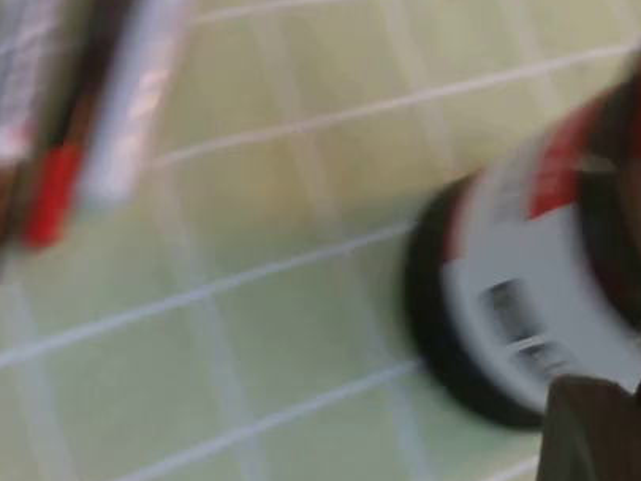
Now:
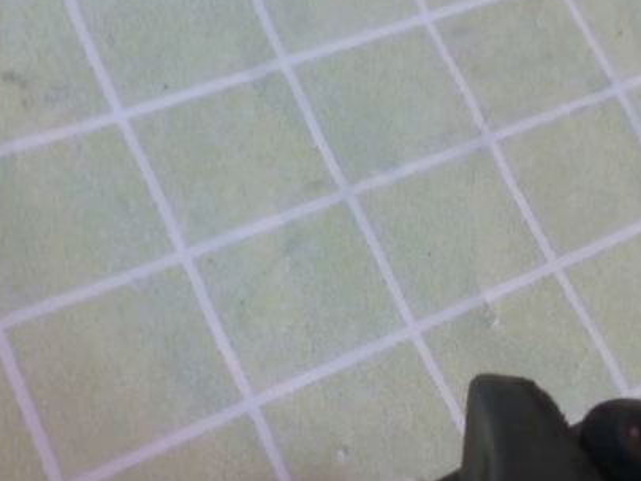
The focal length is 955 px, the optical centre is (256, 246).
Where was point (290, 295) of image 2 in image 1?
[448, 29]
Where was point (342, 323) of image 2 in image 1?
[484, 55]
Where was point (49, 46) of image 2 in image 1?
out of view
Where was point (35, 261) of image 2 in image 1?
out of view
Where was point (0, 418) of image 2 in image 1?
[252, 71]
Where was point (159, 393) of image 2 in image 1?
[357, 76]
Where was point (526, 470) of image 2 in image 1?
on the gripper
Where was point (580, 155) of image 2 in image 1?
out of view
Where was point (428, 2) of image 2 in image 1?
out of view
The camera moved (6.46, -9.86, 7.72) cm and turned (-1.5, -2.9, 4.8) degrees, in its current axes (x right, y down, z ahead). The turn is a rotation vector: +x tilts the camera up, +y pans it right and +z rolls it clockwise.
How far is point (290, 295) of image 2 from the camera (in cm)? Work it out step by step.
Same point in image 1: (448, 29)
Lens distortion: small
Without the rotation = (448, 29) rotated by (1.5, 2.9, -4.8) degrees = (480, -18)
Shift in y = -18 − 295 = -313 px
Pixels from centre = -18 − 246 = -264 px
Depth = (focal length × move down − pixels from centre × move ahead) / shift = (955 × (-9.86) − (-264) × 7.72) / (-313) = (-9416.3 − (-2038.08)) / (-313) = -7378.22 / (-313) = 23.6 cm
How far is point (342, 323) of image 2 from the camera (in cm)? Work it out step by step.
Same point in image 1: (484, 55)
Lens distortion: small
Without the rotation = (484, 55) rotated by (1.5, 2.9, -4.8) degrees = (519, 5)
Shift in y = 5 − 323 = -318 px
Pixels from centre = 5 − 246 = -241 px
Depth = (focal length × move down − pixels from centre × move ahead) / shift = (955 × (-9.86) − (-241) × 7.72) / (-318) = (-9416.3 − (-1860.52)) / (-318) = -7555.78 / (-318) = 23.8 cm
